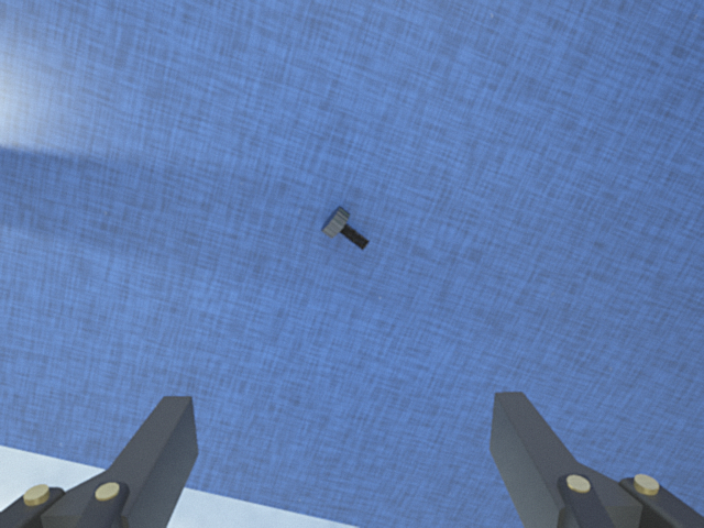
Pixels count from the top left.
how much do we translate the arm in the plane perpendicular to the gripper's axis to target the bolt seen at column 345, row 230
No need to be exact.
0 cm right; 1 cm up
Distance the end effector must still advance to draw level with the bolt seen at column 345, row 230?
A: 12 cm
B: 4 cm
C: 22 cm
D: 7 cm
C
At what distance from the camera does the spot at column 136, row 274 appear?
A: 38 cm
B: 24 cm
A
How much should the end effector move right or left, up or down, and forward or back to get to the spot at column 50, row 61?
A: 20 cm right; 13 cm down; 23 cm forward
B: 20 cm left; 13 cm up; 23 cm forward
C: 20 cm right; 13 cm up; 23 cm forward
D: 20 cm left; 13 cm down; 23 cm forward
B
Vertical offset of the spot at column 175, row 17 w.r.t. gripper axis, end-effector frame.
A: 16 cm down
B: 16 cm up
B
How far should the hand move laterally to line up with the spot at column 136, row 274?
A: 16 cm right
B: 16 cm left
B
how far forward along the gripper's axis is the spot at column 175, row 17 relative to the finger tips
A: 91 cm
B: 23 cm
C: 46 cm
B
